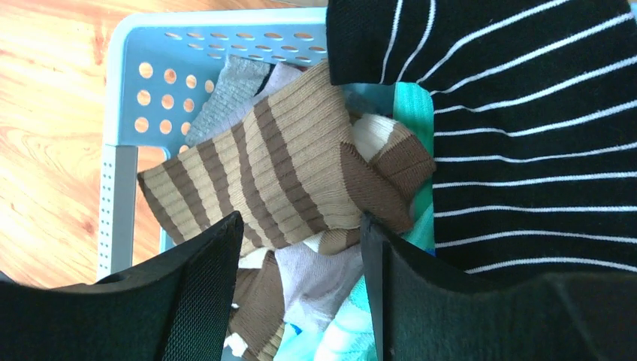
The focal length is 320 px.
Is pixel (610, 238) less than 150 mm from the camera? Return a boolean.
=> True
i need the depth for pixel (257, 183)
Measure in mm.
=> 168 mm.
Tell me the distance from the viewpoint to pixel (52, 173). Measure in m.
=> 0.331 m.
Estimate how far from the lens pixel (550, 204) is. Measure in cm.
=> 11.2 cm.
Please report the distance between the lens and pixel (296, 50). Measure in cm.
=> 15.7 cm.
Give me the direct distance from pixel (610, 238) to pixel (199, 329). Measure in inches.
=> 5.1 in.
